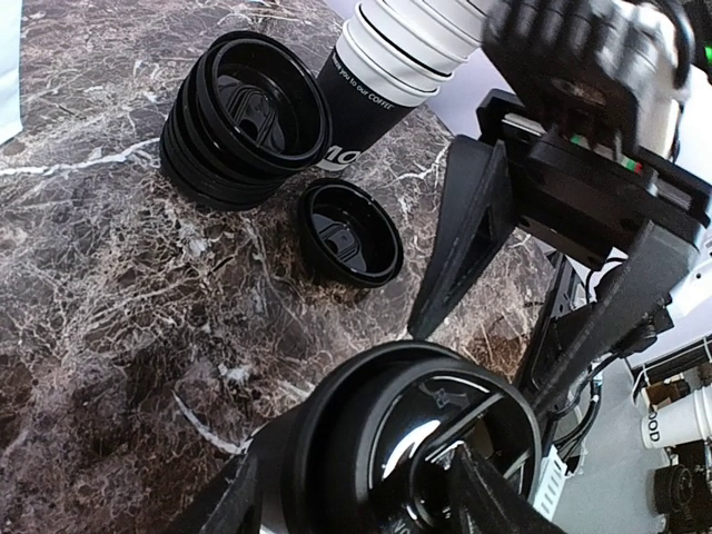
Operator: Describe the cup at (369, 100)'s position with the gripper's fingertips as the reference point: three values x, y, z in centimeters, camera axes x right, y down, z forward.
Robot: (1.4, -17.0, 15.3)
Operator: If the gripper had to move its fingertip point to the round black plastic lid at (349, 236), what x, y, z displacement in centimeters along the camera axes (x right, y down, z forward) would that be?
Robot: (0.0, -7.8, 19.4)
